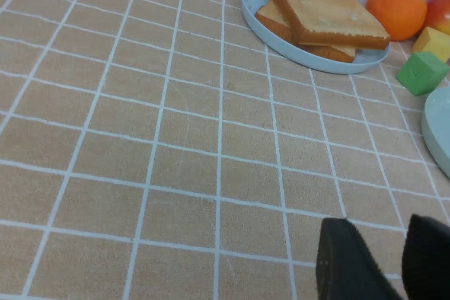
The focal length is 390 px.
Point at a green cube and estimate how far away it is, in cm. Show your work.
Location: (422, 72)
Opposite edges: (408, 90), (435, 56)
Apparent size = sqrt((435 - 408)**2 + (90 - 56)**2) = 43 px
True size ~ 4.6 cm
Depth = focal length * true size / apparent size = 390 * 4.6 / 43 = 41.7 cm
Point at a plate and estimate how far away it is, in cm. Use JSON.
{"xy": [284, 48], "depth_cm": 40.2}
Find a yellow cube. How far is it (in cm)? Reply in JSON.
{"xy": [434, 42], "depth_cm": 47.5}
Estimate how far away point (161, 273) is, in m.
0.21
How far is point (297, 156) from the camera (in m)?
0.31
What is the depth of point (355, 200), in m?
0.30
